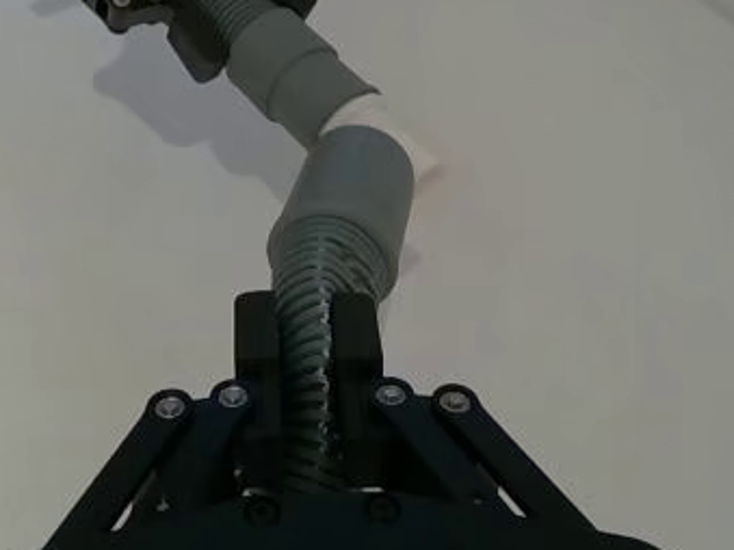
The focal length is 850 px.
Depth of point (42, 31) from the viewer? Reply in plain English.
Close to 0.378 metres.
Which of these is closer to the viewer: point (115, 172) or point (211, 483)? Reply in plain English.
It's point (211, 483).
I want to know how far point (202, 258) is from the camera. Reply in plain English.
Its depth is about 0.302 metres.
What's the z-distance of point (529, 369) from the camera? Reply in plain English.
The camera is 0.310 metres from point (529, 369).
